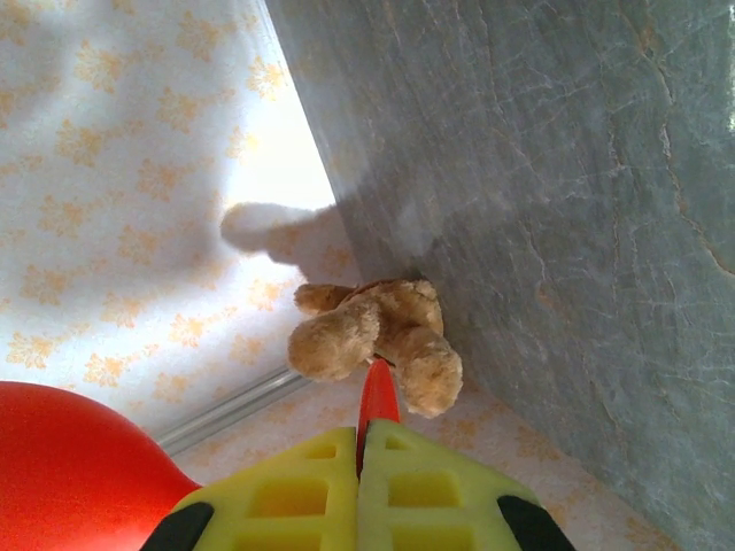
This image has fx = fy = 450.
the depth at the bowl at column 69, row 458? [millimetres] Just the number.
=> 116
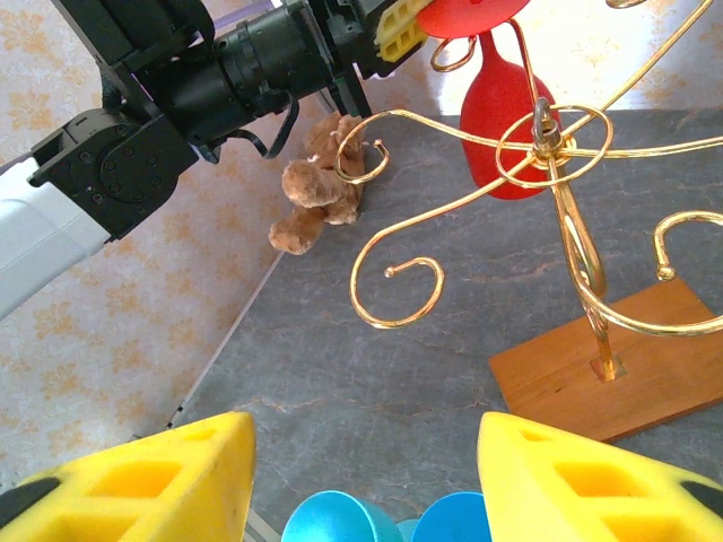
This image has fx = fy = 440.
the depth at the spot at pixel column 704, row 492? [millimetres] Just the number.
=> 61
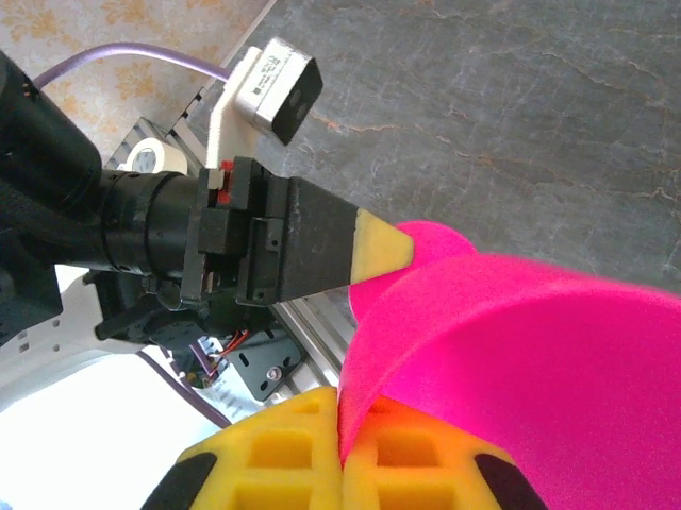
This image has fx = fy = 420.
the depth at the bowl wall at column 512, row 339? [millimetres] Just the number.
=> 123
